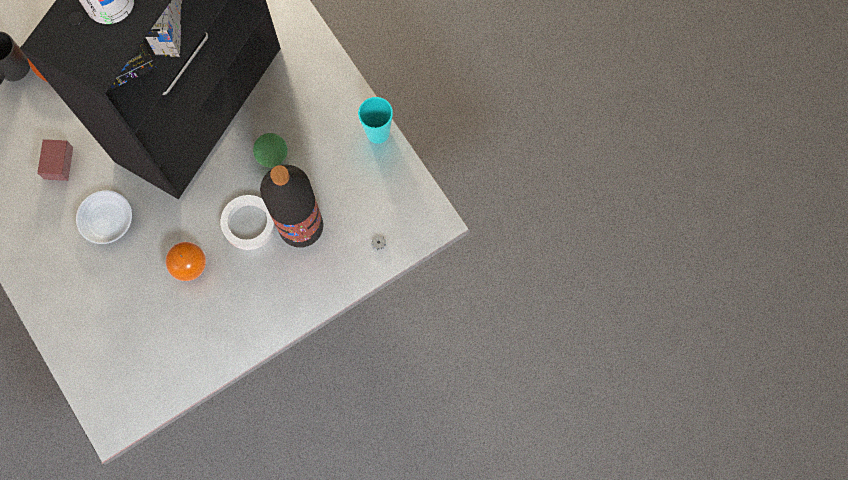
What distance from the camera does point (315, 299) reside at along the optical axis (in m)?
2.123

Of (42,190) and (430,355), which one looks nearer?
(42,190)

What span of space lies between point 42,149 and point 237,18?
467 mm

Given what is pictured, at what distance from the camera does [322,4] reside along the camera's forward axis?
117.16 inches

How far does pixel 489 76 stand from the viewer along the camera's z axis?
291.6 centimetres

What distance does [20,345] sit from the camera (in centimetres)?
273.7

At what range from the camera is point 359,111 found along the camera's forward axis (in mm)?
2113

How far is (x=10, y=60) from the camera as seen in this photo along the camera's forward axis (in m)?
2.175

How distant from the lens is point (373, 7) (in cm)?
297.2

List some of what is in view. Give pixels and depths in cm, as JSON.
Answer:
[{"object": "bottle", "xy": [292, 205], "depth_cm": 191.7}]

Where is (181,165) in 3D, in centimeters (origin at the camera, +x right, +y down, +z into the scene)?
(-47.7, -14.6, 219.1)

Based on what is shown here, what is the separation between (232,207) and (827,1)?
1754 millimetres

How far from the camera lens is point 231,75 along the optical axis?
2241 millimetres

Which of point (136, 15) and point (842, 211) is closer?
point (136, 15)

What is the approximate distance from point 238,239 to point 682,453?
1.214 meters

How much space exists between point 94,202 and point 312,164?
16.88 inches

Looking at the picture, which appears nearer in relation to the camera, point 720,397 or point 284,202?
point 284,202

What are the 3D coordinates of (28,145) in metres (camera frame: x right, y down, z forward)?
(-0.785, -0.188, 2.211)
